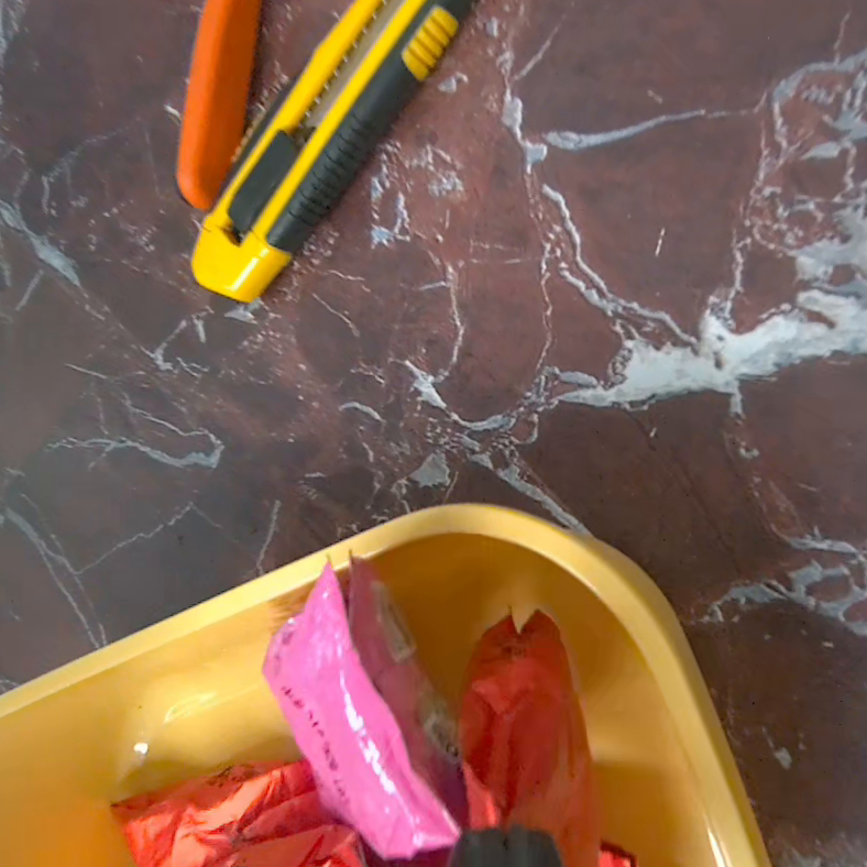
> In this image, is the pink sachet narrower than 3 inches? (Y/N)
Y.
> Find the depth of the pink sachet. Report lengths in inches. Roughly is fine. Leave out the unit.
6
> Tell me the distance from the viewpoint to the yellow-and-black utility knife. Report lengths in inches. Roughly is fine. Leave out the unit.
9
